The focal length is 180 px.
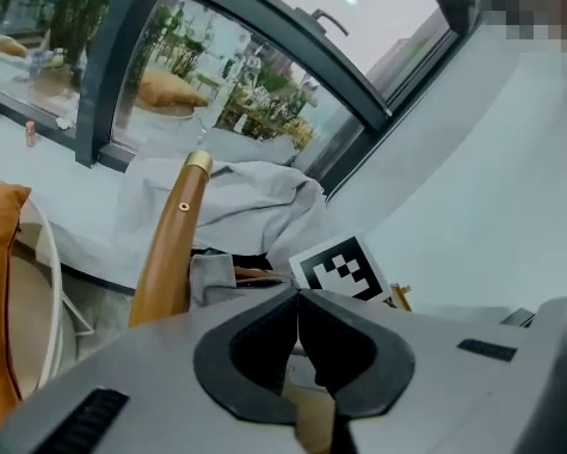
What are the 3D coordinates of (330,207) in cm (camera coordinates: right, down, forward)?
(19.5, -8.1, 73.4)

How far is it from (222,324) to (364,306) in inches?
2.68

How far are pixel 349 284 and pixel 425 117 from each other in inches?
25.96

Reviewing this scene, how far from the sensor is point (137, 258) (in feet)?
1.369

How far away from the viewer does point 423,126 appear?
443 millimetres

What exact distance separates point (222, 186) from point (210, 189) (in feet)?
0.126

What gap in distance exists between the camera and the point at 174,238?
0.397 ft

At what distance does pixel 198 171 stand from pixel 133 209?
0.465m

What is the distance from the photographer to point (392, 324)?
66 millimetres

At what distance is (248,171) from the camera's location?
1.909 ft

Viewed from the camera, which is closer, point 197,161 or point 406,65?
point 197,161

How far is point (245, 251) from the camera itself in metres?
0.486

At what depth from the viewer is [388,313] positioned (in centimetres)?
7.5

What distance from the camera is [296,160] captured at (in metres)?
0.888

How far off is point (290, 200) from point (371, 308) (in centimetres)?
52.9

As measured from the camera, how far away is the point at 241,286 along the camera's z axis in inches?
8.69

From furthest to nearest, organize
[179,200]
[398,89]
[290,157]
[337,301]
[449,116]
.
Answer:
[290,157], [398,89], [449,116], [179,200], [337,301]

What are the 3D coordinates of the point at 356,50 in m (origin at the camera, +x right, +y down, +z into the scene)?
(0.227, -0.551, 0.383)

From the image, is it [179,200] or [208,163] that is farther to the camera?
[208,163]

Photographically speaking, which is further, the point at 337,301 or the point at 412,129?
the point at 412,129

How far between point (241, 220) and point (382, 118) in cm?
61.0

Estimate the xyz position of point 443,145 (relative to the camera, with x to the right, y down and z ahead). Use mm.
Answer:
(478, -231, 388)

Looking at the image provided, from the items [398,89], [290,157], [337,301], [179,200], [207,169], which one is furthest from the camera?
[290,157]
